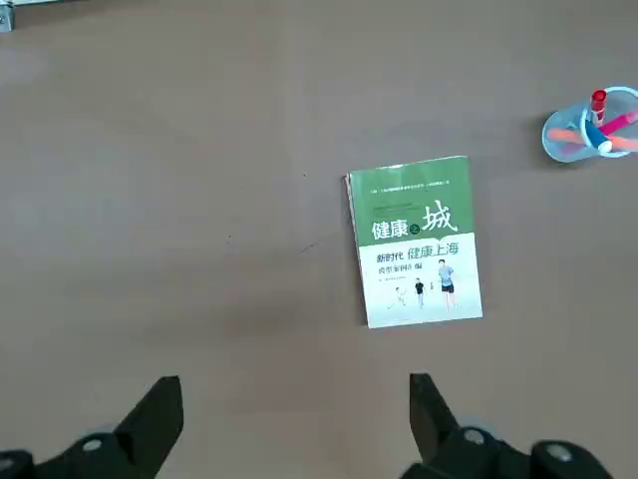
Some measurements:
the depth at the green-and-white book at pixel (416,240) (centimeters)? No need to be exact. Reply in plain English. 58cm from the camera.
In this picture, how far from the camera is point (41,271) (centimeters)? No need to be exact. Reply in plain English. Looks like 64cm.
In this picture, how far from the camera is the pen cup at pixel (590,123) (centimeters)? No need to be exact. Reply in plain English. About 52cm.
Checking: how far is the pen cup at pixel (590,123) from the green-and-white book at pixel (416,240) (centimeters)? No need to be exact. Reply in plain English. approx 28cm
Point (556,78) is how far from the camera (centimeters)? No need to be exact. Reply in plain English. That's 59cm.
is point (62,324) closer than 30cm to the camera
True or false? false
